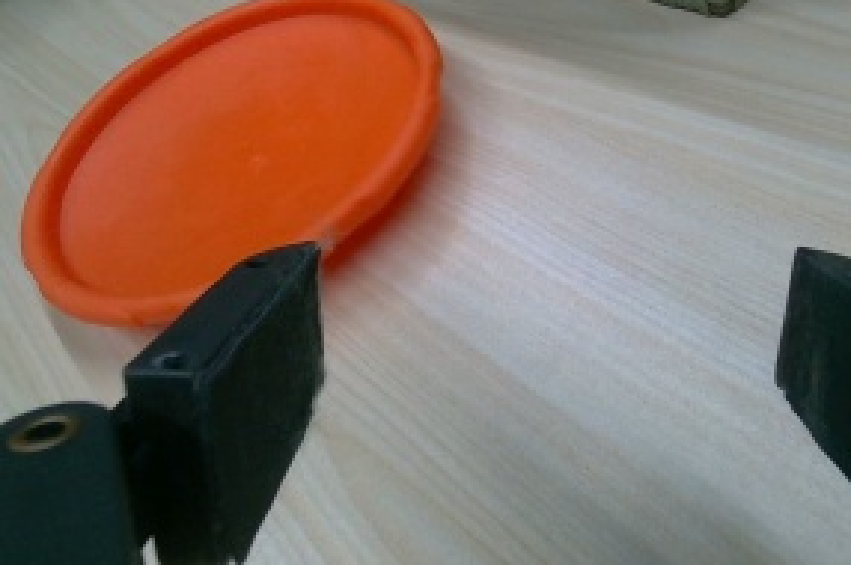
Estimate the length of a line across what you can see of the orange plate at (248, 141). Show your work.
Real span ≈ 14.9 cm
Opposite edges: (24, 244), (439, 56)
Span in pixels = √((439 - 24)² + (244 - 56)²) = 456 px
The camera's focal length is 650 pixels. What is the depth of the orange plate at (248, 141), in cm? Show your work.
Depth = focal length × real span / span in pixels = 650 × 14.9 / 456 = 21.2 cm
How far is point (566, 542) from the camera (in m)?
0.13
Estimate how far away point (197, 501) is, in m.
0.07
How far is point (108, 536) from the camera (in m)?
0.05
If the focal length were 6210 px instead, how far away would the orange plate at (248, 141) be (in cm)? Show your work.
Depth = focal length × real span / span in pixels = 6210 × 14.9 / 456 = 202.9 cm
